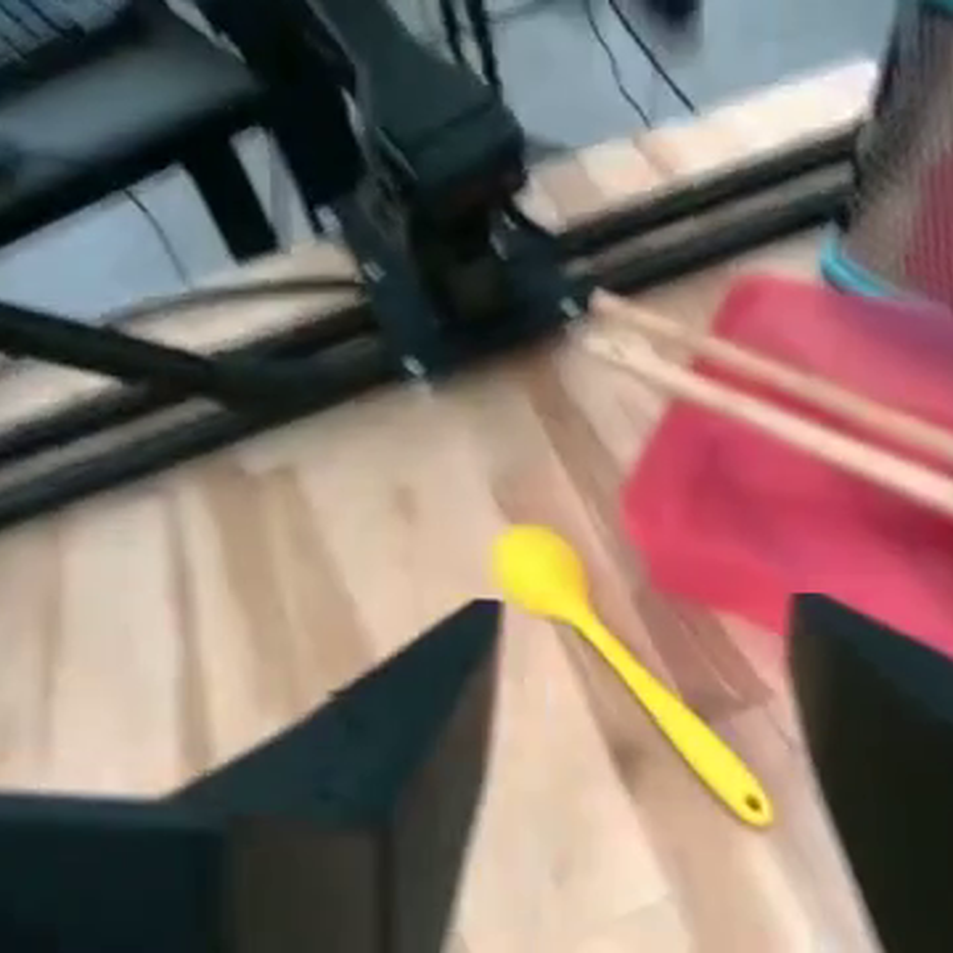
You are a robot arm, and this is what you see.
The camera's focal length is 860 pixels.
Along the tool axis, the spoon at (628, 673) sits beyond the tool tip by 26.1 cm.
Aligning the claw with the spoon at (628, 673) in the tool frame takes 1.9 cm right and 17.8 cm down.
